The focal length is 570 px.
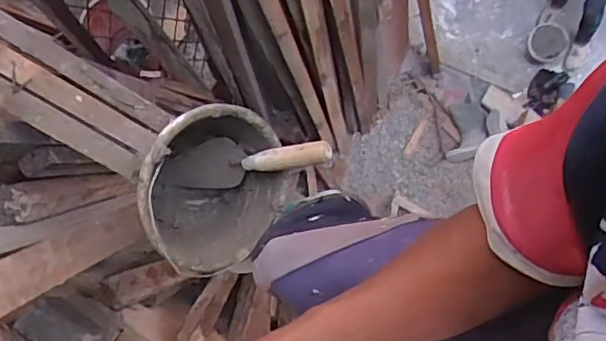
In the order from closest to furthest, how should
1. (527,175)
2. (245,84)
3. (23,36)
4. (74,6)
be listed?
(527,175) < (23,36) < (74,6) < (245,84)

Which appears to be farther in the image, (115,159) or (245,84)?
(245,84)

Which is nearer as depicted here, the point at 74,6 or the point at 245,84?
the point at 74,6

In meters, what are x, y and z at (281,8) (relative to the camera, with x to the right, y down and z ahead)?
(-0.077, -0.581, 2.052)

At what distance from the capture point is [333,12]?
7.329 feet

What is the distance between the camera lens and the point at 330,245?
23.66 inches

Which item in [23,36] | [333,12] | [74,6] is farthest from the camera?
[333,12]

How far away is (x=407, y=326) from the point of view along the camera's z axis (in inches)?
18.32

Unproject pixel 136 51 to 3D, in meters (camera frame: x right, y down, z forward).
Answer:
(-0.683, -0.488, 2.334)

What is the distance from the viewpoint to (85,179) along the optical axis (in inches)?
48.69

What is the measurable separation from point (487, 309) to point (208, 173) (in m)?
0.616

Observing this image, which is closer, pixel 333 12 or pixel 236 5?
pixel 236 5

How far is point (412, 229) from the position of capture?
583mm

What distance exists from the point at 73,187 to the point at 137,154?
0.294 meters

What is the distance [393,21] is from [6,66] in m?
2.114

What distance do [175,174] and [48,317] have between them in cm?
34.2

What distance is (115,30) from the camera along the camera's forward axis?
2174mm

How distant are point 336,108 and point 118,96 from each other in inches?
74.97

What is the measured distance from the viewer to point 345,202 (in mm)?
757

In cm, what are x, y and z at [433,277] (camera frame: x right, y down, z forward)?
(10.6, 8.6, 46.2)

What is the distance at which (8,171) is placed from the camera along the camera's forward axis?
1.017 meters

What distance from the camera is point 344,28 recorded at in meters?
2.400

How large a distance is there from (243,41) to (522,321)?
1.868 metres
